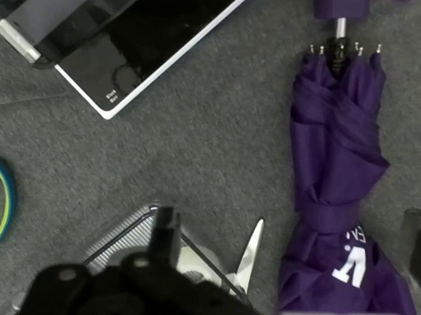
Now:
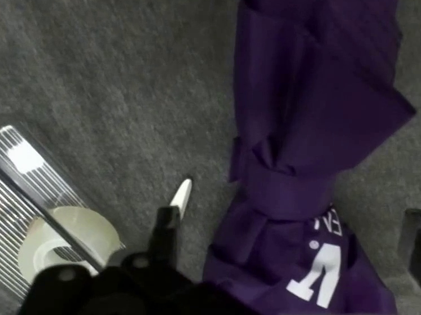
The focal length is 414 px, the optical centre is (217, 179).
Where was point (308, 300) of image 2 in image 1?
[346, 282]
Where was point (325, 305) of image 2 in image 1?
[358, 285]
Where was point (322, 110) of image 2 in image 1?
[344, 172]
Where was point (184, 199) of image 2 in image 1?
[259, 233]
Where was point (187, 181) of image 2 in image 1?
[261, 220]
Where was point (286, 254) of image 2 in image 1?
[330, 253]
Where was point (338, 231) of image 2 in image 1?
[363, 240]
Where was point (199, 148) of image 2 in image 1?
[268, 199]
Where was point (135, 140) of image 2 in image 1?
[229, 199]
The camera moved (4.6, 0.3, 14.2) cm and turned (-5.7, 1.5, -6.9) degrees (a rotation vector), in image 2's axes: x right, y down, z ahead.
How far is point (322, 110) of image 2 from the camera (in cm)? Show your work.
Match in image 1: (344, 172)
Lens distortion: small
Without the rotation = (344, 172) rotated by (5.7, -1.5, 6.9) degrees = (335, 146)
Disparity in y = 146 - 110 = 36 px
Pixels from centre = 146 - 179 = -33 px
Depth = (focal length × move down - pixels from centre × move ahead) / disparity = (414 × 0.3 - (-33) × 14.2) / 36 = (124.2 - (-468.6)) / 36 = 592.8 / 36 = 16.5 cm
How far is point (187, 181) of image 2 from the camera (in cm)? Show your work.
Match in image 1: (261, 220)
Lens distortion: small
Without the rotation = (261, 220) rotated by (5.7, -1.5, 6.9) degrees = (247, 183)
Disparity in x = 247 - 187 = 60 px
Pixels from centre = 247 - 217 = 30 px
Depth = (focal length × move right - pixels from centre × move ahead) / disparity = (414 × 4.6 - 30 × 14.2) / 60 = (1904.4 - 426) / 60 = 1478.4 / 60 = 24.6 cm
